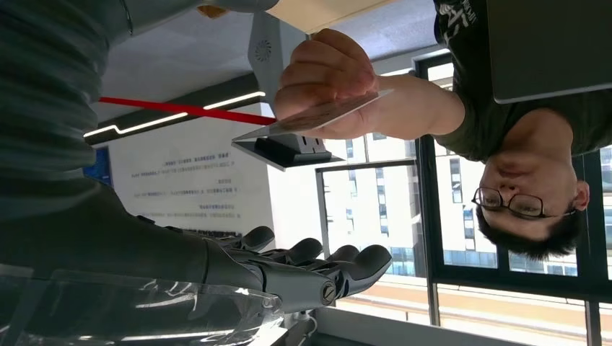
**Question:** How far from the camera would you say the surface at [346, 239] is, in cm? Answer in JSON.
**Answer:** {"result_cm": 363.1}

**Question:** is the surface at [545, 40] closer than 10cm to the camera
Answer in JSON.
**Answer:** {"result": false}

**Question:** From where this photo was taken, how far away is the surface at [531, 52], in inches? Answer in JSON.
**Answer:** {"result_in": 7.3}

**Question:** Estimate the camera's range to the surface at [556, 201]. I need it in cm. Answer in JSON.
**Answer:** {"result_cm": 60.7}

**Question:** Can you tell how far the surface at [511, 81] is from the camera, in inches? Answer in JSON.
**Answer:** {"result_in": 7.4}

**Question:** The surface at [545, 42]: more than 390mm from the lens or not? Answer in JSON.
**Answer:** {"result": false}

